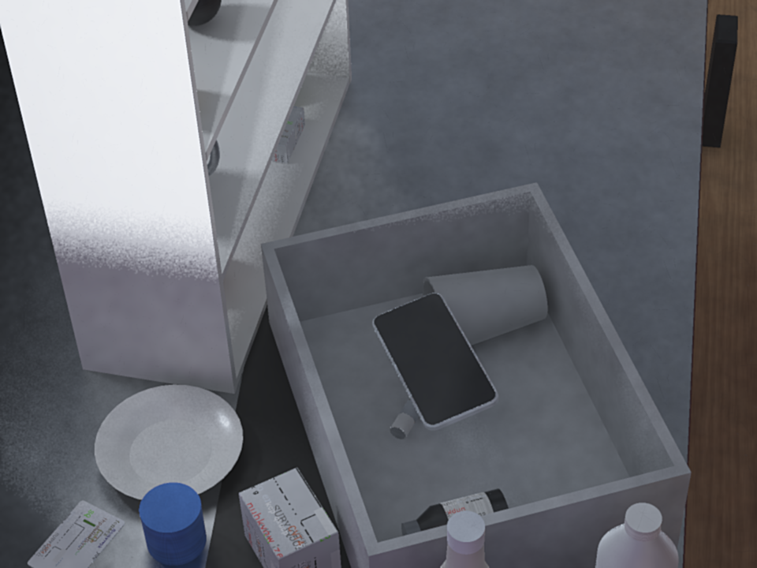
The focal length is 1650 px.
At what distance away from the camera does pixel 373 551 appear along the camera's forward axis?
4.668 feet

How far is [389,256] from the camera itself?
1.738m

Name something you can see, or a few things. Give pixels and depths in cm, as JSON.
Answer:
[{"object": "card", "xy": [78, 539], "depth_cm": 158.5}, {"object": "cup", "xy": [491, 300], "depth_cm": 168.8}]

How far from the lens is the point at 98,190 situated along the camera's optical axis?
5.025 feet

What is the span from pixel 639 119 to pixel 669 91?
0.066 m

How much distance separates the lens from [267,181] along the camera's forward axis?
191.5 centimetres

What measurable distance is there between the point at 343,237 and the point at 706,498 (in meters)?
1.053

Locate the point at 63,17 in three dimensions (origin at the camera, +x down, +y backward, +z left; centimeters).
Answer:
(-22.4, -138.8, 26.5)

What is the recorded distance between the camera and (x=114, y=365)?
171.9 cm

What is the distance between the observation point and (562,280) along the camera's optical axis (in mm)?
1688

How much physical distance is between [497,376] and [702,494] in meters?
0.928

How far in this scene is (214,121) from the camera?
1.511 metres

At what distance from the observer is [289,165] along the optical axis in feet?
6.343

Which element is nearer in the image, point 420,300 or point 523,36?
point 420,300

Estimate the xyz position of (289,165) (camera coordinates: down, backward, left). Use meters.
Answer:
(-0.139, -1.933, 0.105)

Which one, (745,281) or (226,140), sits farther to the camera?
(745,281)

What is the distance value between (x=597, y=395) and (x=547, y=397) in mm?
55

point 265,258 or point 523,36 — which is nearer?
point 265,258
